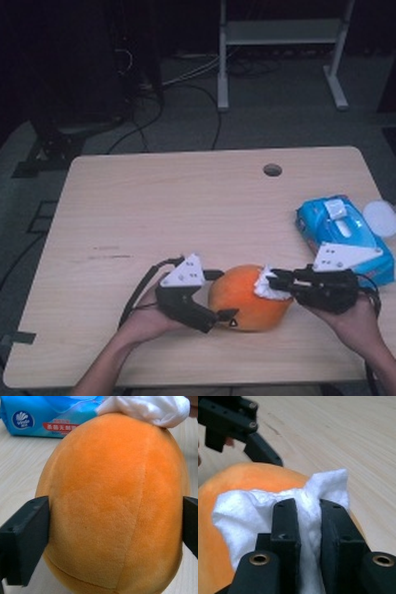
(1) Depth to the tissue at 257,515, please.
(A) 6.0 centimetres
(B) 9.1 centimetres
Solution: (B) 9.1 centimetres
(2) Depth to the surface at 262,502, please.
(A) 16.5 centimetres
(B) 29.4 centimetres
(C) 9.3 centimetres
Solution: (C) 9.3 centimetres
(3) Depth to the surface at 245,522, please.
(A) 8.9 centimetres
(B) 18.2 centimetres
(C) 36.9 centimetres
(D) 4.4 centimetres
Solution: (A) 8.9 centimetres
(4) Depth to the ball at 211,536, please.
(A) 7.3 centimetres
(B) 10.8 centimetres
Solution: (B) 10.8 centimetres
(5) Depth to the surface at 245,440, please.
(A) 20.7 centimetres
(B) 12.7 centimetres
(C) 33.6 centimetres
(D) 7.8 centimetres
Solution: (A) 20.7 centimetres
